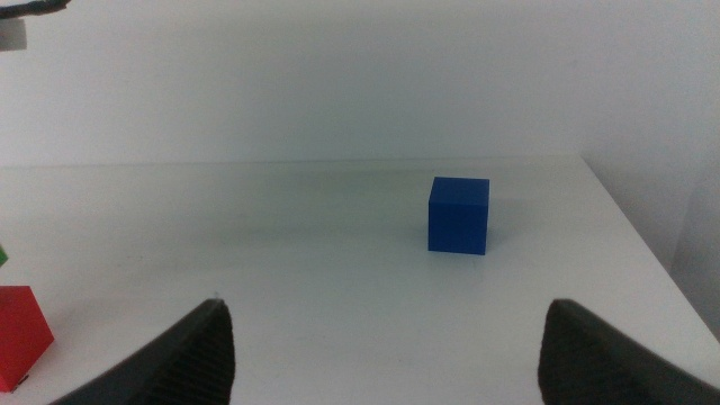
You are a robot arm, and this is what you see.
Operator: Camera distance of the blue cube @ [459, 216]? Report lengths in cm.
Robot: 43.2 cm.
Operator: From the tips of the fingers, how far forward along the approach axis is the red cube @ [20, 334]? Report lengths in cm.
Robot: 18.6 cm.
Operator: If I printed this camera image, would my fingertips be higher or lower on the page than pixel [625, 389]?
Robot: Higher.
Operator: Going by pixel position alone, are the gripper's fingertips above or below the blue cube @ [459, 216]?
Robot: Below.
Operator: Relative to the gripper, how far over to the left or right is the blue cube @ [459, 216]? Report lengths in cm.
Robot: 7.6 cm right.
